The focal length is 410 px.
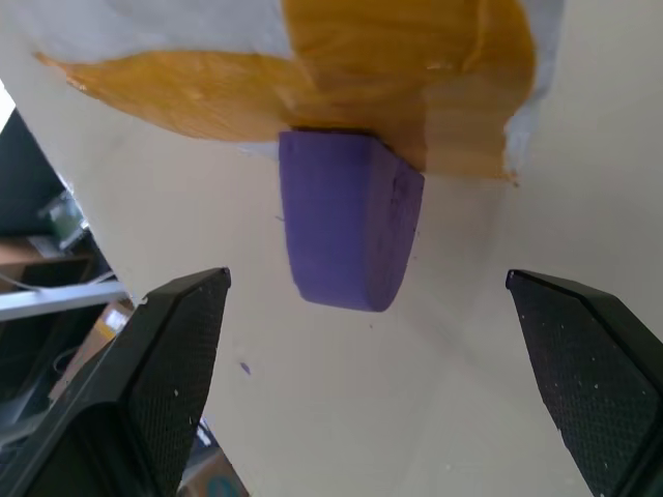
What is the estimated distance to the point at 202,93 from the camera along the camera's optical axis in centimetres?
7.8

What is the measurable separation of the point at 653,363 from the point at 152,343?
0.08 meters

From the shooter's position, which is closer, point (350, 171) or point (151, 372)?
point (151, 372)

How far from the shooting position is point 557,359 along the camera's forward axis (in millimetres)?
82

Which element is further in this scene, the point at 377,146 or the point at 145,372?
the point at 377,146

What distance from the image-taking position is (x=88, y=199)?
318mm

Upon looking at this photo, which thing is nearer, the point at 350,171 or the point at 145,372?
the point at 145,372

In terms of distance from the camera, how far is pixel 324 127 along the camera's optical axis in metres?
0.09

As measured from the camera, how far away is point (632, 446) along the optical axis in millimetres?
62

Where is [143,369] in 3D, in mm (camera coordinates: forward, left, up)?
(62, 28, -18)

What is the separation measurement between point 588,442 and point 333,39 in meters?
0.08

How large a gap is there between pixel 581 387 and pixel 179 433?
0.07 m

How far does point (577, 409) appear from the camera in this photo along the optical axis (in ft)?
0.25

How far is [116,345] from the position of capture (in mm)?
66

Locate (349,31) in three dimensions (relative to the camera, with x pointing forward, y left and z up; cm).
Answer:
(7.0, -0.3, 3.7)

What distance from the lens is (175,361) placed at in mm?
71

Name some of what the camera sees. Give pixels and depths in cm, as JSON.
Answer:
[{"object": "purple disc", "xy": [353, 222], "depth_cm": 9.2}]
